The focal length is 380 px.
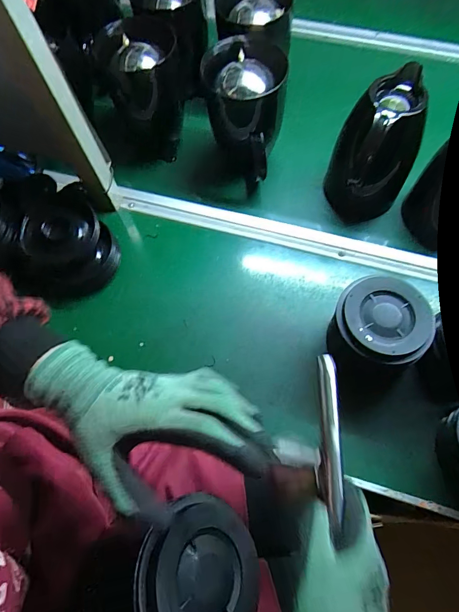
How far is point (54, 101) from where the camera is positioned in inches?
18.94

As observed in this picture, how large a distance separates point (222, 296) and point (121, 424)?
0.36m

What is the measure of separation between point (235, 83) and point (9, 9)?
0.29 meters

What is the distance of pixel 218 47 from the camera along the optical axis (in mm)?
545

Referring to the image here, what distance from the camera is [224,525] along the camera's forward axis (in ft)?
1.13

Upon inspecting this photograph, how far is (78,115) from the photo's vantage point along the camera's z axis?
20.43 inches

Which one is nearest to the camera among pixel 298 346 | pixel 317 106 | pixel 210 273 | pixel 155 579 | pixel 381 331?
pixel 155 579

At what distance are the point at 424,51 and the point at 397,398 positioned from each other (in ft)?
2.17

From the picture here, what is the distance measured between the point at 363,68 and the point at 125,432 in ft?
2.83

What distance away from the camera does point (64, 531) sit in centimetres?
38.2

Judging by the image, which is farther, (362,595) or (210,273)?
(210,273)

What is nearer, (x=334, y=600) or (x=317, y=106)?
(x=334, y=600)

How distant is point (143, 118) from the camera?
2.321 ft

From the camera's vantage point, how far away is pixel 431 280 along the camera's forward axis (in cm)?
58.6

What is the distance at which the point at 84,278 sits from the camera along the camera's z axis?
2.027ft

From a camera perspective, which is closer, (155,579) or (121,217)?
(155,579)

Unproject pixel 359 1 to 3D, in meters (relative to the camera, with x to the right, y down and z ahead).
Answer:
(0.319, -0.748, 0.932)

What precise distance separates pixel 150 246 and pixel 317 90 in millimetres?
517

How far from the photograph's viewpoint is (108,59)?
0.57 metres

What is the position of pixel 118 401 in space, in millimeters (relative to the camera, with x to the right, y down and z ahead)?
(-84, 72, 287)

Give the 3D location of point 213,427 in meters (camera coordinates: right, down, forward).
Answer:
(-0.012, 0.087, 0.273)

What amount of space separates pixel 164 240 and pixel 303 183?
0.858 ft

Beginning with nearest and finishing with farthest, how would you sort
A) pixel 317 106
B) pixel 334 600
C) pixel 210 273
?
pixel 334 600, pixel 210 273, pixel 317 106
